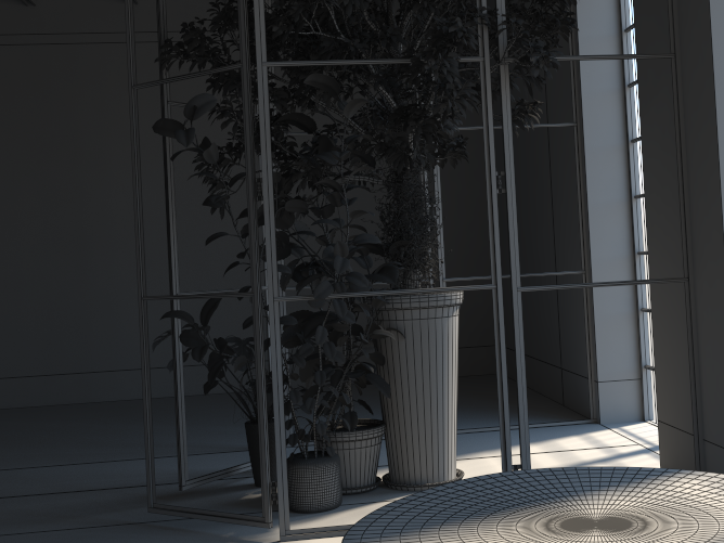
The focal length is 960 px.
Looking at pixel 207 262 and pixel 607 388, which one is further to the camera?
pixel 207 262

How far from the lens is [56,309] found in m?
10.3

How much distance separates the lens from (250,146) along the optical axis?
15.1 ft

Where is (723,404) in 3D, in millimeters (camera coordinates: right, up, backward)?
(1711, -633, -4462)

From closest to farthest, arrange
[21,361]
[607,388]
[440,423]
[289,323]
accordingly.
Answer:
[289,323] < [440,423] < [607,388] < [21,361]

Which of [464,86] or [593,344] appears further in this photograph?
[593,344]

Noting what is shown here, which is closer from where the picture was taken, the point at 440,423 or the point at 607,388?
the point at 440,423

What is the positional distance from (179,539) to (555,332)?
4331 millimetres

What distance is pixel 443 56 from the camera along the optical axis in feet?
14.8

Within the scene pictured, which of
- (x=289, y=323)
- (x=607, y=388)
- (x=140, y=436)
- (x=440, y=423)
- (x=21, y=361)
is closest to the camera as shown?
(x=289, y=323)

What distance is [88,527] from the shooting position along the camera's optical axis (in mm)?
5124

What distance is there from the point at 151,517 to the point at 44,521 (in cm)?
58

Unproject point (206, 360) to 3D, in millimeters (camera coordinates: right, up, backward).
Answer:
(-1637, -937, -10377)

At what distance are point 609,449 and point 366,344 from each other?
2046 mm

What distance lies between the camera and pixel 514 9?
5356 millimetres

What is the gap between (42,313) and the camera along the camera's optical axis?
10.3 metres

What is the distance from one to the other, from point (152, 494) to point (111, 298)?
5.52 m

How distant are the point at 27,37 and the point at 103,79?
34.5 inches

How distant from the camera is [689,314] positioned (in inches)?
186

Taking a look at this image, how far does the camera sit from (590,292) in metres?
7.13

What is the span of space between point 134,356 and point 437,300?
18.9 ft

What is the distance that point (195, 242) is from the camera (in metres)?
10.4

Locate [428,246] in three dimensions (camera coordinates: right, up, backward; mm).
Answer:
(390, 146, -5587)
